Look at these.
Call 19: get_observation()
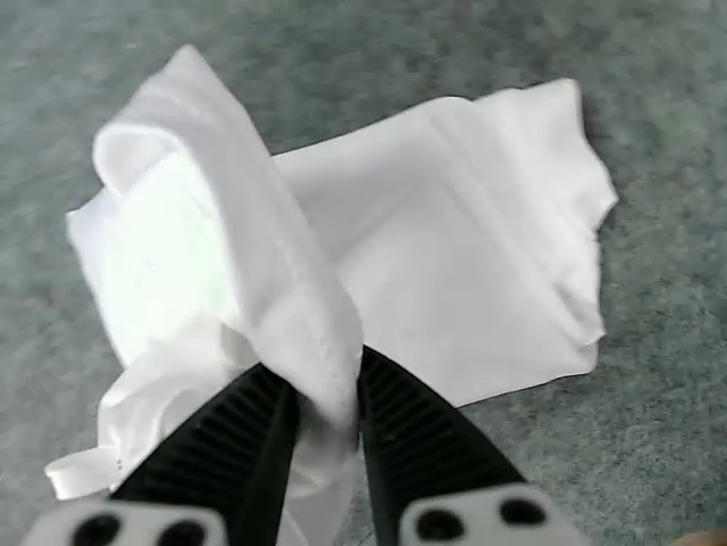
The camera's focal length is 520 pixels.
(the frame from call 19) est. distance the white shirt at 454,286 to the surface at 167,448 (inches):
5.7
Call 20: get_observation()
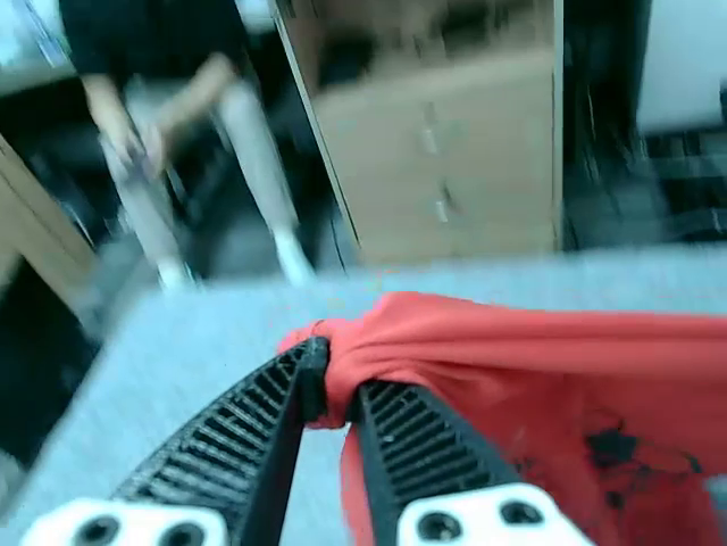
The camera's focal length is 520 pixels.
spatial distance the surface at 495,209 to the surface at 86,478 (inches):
39.9
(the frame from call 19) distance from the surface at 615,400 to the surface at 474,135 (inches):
5.0
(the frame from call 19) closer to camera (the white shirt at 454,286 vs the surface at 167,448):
surface at 167,448
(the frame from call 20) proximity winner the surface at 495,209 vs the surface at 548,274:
surface at 548,274
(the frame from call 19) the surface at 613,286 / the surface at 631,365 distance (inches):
1.4
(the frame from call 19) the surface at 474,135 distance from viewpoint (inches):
7.8
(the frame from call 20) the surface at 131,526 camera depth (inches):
2.8
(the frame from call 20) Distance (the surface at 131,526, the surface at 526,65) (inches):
42.6
